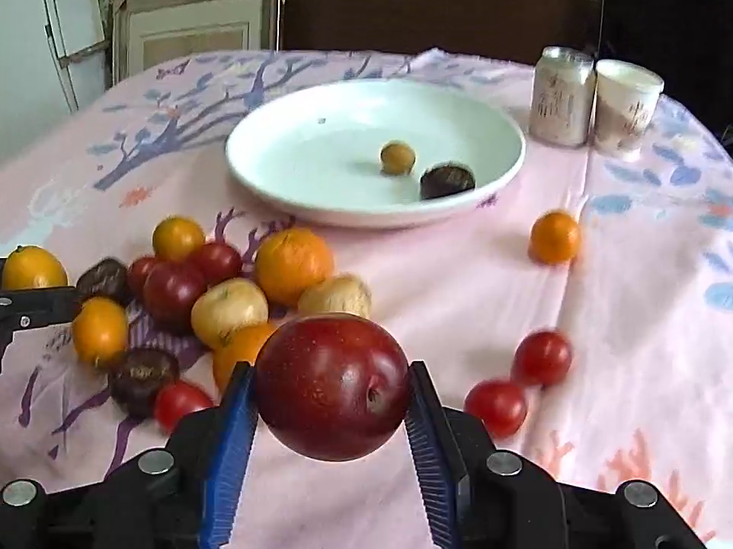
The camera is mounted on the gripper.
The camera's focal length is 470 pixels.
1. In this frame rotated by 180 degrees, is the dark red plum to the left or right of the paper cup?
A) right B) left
A) right
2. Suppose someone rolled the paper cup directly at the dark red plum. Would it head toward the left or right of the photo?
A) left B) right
A) left
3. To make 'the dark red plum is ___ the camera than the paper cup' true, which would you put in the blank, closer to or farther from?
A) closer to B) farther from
A) closer to
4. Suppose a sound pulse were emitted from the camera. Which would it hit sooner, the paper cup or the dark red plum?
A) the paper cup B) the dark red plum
B) the dark red plum
